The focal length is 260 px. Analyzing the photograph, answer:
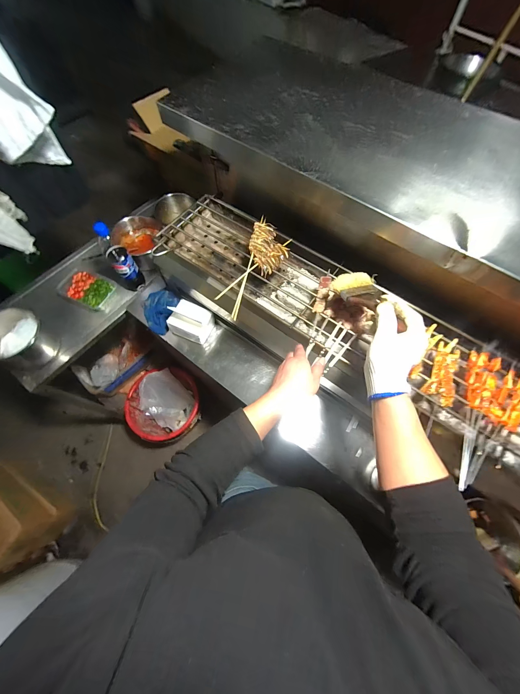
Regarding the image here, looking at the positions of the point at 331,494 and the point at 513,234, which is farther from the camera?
the point at 331,494

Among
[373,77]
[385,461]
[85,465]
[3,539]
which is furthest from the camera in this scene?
[85,465]

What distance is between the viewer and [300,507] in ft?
1.269

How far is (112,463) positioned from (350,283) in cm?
156.8

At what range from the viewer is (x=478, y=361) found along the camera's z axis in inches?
19.82

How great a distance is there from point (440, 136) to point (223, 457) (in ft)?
2.386

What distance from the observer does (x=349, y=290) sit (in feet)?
1.599

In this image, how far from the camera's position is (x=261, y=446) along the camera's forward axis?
435 mm

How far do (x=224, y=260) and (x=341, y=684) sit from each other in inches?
29.35

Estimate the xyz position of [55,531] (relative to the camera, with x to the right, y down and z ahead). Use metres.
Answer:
(-0.916, 0.828, 1.160)

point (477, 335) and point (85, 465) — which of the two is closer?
point (477, 335)

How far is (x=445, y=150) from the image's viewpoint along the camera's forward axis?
19.49 inches

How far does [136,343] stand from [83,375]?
0.260 metres

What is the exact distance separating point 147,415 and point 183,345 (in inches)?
27.39

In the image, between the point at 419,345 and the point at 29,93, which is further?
the point at 29,93

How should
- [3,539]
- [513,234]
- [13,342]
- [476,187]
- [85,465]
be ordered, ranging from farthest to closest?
1. [85,465]
2. [3,539]
3. [13,342]
4. [476,187]
5. [513,234]

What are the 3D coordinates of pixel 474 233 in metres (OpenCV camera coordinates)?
(0.337, -0.178, 0.405)

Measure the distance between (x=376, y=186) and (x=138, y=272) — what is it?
0.725 m

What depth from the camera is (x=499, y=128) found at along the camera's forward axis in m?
0.512

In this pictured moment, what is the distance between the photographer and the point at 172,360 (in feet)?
4.202

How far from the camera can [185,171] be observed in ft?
3.263

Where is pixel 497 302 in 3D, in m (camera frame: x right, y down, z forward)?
(0.452, -0.085, 0.493)

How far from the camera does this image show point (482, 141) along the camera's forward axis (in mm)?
502
